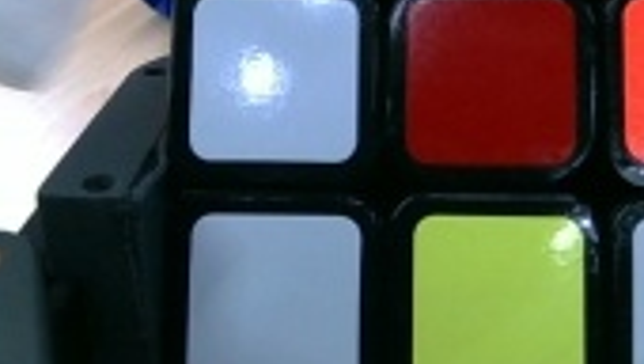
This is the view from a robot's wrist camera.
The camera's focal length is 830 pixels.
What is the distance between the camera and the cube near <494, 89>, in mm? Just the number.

81

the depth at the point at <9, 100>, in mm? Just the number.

329

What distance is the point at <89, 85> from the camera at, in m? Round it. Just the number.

0.32

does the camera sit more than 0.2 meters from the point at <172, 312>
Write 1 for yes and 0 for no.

0

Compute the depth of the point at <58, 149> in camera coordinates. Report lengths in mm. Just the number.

296

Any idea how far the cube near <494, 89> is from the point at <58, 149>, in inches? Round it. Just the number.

9

